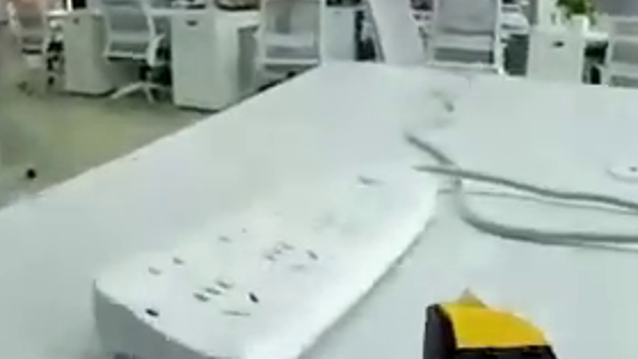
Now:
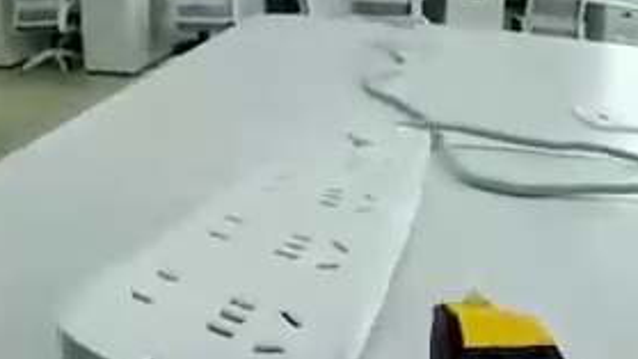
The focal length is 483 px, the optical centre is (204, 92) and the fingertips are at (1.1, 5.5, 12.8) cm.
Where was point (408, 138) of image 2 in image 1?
[420, 181]
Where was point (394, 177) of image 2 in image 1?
[388, 211]
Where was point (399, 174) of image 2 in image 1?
[393, 210]
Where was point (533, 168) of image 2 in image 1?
[542, 215]
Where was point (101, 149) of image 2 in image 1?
[162, 174]
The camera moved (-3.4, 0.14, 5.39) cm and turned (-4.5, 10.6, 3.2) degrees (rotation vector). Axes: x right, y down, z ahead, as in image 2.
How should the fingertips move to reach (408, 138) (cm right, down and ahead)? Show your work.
Match in image 1: (420, 181)
Lens distortion: large, but it has little effect on this depth
Corrected for the turn = (420, 181) rotated by (4.5, -10.6, -3.2) degrees = (322, 129)
Parallax in x = 322 - 408 = -86 px
Pixels from centre = 322 - 204 = 118 px
Depth = (focal length * move right - pixels from centre * move ahead) / parallax = (483 * (-3.4) - 118 * 5.39) / (-86) = (-1642.2 - 636.02) / (-86) = -2278.22 / (-86) = 26.5 cm
Right of the camera ≈ 12.0 cm
Down from the camera ≈ 2.7 cm
Offset = (right, down, depth) - fingertips = (12.0, 2.7, 26.5) - (1.1, 5.5, 12.8) = (10.9, -2.8, 13.7) cm
Would the fingertips close on that exact spot? no
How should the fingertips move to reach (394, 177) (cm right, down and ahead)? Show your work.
Match in image 1: (388, 211)
Lens distortion: large, but it has little effect on this depth
Corrected for the turn = (388, 211) rotated by (4.5, -10.6, -3.2) degrees = (294, 159)
Parallax in x = 294 - 394 = -100 px
Pixels from centre = 294 - 204 = 90 px
Depth = (focal length * move right - pixels from centre * move ahead) / parallax = (483 * (-3.4) - 90 * 5.39) / (-100) = (-1642.2 - 485.1) / (-100) = -2127.3 / (-100) = 21.3 cm
Right of the camera ≈ 9.0 cm
Down from the camera ≈ 4.0 cm
Offset = (right, down, depth) - fingertips = (9.0, 4.0, 21.3) - (1.1, 5.5, 12.8) = (7.9, -1.5, 8.5) cm
Would the fingertips close on that exact spot? no
